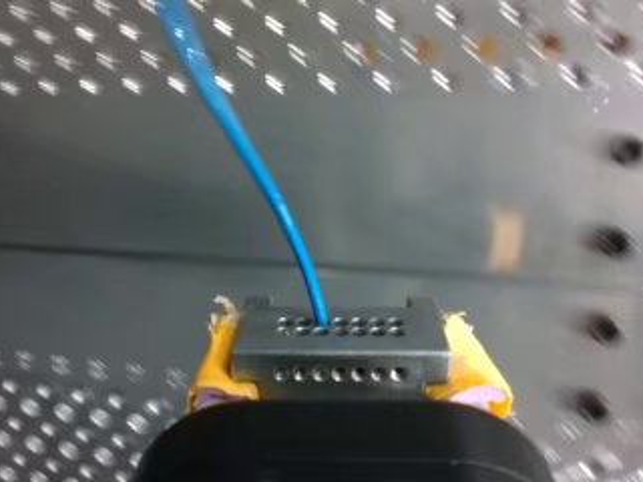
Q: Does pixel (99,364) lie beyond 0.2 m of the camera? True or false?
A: true
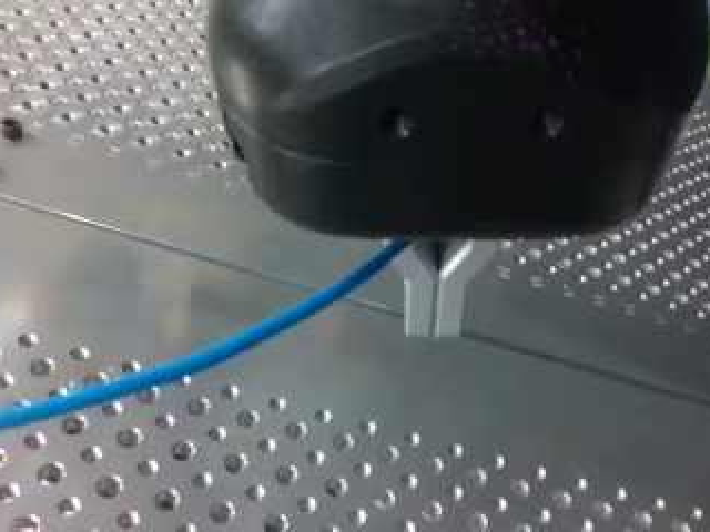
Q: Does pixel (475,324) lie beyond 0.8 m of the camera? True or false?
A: false
